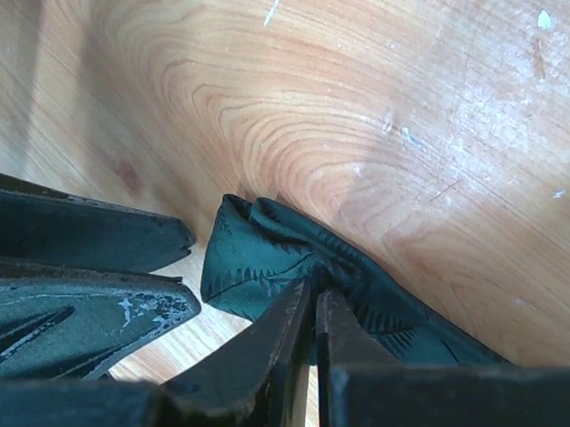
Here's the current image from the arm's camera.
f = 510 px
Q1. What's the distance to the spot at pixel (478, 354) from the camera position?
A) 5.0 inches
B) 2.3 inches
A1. A

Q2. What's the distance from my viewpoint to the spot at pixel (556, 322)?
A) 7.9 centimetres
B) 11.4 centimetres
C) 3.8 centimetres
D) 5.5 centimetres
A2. B

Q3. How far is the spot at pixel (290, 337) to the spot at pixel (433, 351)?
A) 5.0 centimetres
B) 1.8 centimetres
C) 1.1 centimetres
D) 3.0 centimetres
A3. A

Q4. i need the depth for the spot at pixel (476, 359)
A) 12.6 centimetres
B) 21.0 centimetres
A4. A

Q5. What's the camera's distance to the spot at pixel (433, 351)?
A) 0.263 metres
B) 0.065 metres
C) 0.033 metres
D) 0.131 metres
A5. D

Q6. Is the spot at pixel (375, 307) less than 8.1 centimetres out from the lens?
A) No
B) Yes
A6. A

